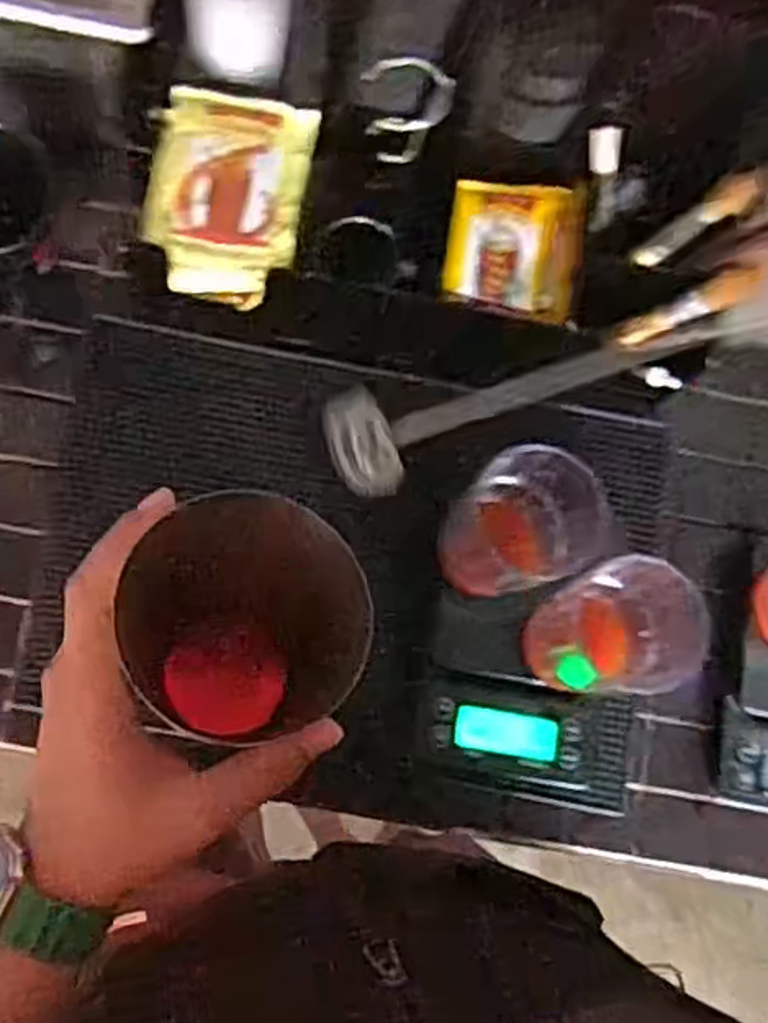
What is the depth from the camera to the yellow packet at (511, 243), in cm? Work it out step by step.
Edge pixels: (534, 184), (513, 316)
Actual size across the line of sight: about 8.9 cm
Apparent size = sqrt((534 - 513)^2 + (316 - 184)^2) = 134 px
Focal length: about 940 px
Depth = focal length * actual size / apparent size = 940 * 8.9 / 134 = 62.4 cm
